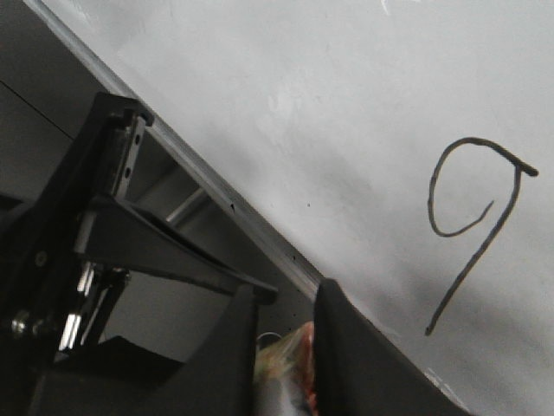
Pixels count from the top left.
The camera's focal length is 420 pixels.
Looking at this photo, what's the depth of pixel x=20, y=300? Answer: around 0.145 meters
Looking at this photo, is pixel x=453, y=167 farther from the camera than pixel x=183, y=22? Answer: no
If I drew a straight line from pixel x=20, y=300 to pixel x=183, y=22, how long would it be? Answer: around 0.219 meters
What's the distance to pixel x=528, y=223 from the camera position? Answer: around 0.171 meters
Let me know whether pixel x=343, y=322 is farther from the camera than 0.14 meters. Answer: no
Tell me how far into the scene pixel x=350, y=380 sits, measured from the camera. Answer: around 0.069 meters
